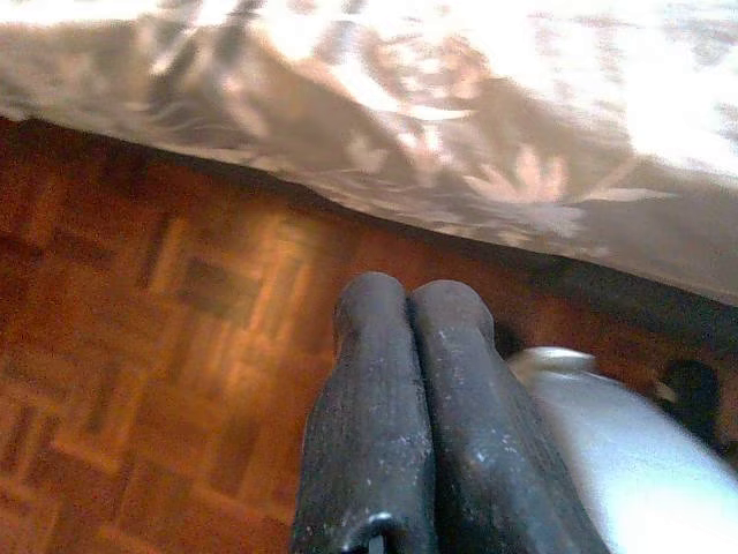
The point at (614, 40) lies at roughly 22 centimeters from the camera.
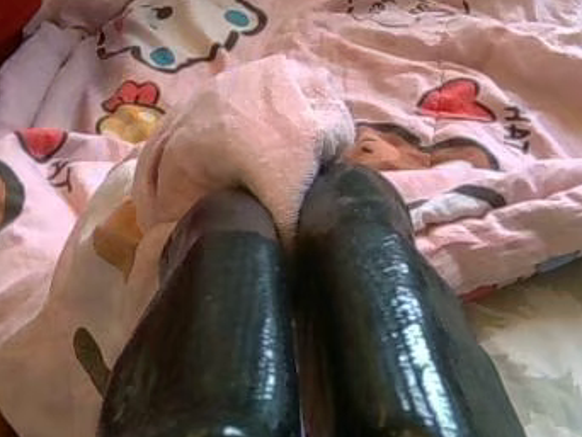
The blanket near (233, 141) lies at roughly 9 centimeters from the camera.
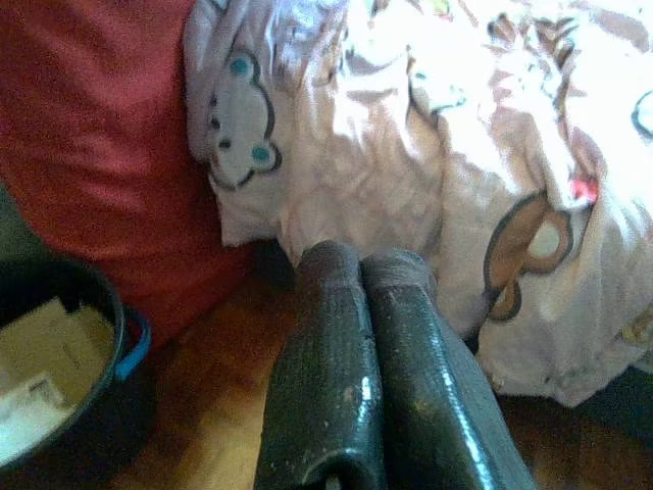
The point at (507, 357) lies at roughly 56 centimeters from the camera.
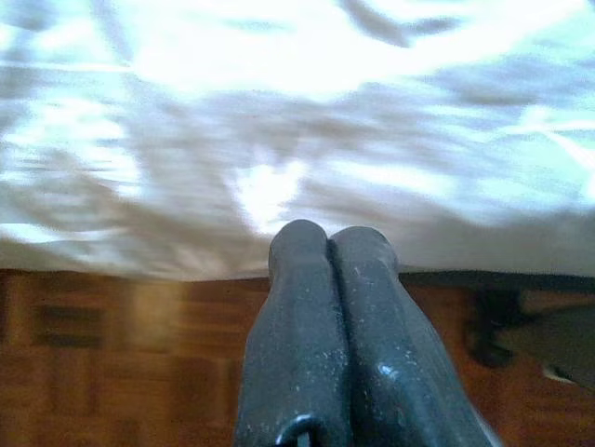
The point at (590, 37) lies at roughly 18 centimeters from the camera.
